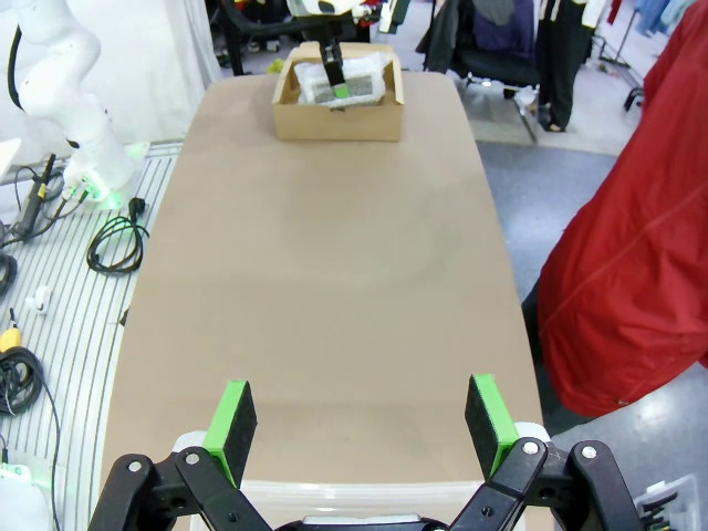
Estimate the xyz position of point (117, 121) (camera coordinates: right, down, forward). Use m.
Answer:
(-1.293, -0.836, 1.827)

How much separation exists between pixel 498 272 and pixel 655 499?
130.6 cm

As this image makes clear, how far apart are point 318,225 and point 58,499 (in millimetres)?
696

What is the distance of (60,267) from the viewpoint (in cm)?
76.3

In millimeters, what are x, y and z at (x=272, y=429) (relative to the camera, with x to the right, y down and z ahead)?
(-103, 194, 474)

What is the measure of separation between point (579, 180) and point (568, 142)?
0.350 metres

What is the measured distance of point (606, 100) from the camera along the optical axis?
2.538 meters

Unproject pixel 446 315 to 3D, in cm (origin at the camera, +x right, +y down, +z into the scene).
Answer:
(13.0, 5.9, 56.0)

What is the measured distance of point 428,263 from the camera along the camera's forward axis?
60.7 centimetres

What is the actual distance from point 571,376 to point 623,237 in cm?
26.5

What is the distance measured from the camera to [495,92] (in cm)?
244.6

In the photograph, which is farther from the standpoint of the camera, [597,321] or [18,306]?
[18,306]

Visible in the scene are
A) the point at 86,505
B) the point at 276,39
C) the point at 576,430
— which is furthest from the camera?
the point at 276,39

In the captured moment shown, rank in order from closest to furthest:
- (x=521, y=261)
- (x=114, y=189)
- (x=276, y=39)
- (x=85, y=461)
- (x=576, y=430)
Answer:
(x=85, y=461) < (x=114, y=189) < (x=576, y=430) < (x=521, y=261) < (x=276, y=39)

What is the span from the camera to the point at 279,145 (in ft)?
2.463

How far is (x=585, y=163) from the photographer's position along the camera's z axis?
209.3 cm

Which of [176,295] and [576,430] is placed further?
[576,430]

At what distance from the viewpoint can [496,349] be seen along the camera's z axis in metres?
0.533

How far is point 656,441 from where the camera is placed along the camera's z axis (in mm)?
1259

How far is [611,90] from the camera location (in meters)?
2.644

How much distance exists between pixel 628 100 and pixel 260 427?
3.329m

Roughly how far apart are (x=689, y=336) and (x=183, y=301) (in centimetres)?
71.5

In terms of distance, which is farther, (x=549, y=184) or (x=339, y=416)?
(x=549, y=184)
